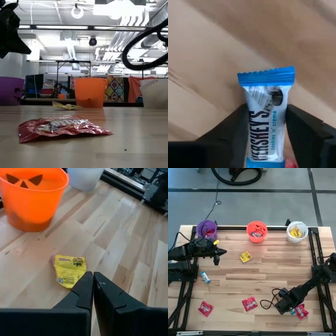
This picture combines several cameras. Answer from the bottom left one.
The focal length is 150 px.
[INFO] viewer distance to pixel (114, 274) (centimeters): 34.5
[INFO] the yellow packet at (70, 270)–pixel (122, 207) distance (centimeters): 35.7
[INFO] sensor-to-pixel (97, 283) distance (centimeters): 8.5
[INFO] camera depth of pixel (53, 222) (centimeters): 39.6
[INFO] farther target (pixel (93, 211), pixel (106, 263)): pixel (93, 211)
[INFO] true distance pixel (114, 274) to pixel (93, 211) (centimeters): 23.3
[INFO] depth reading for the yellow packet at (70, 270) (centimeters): 30.7
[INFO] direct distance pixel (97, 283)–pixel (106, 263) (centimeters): 27.9
